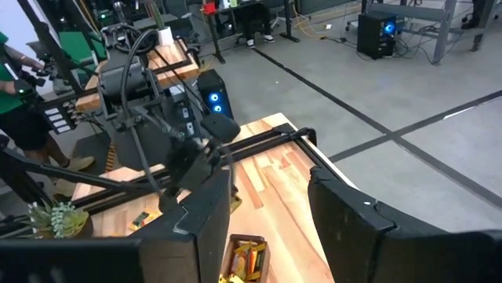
To aim the arm at the box seen at (236, 237), jog it 0.04 m to the left and 0.31 m down.
Only counting the approach direction, the box seen at (236, 237) is forward of the fingertip plane by 0.31 m.
